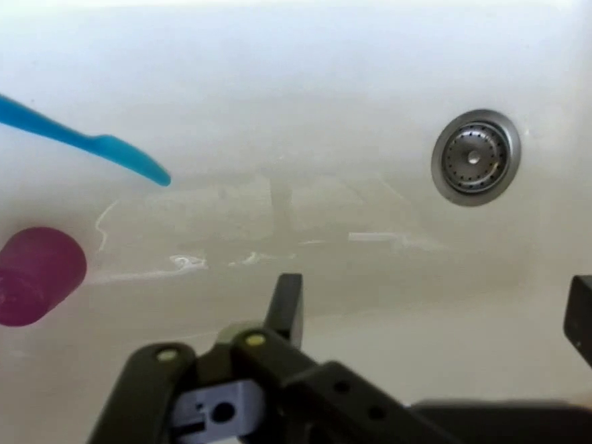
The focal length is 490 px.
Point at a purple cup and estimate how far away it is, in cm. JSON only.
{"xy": [30, 277], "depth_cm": 42.5}
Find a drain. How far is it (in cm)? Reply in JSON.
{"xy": [475, 157], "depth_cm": 57.6}
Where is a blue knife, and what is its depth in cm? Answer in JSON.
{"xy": [74, 137], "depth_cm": 46.7}
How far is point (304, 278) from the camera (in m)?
0.569
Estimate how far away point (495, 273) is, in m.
0.624
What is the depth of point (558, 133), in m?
0.574
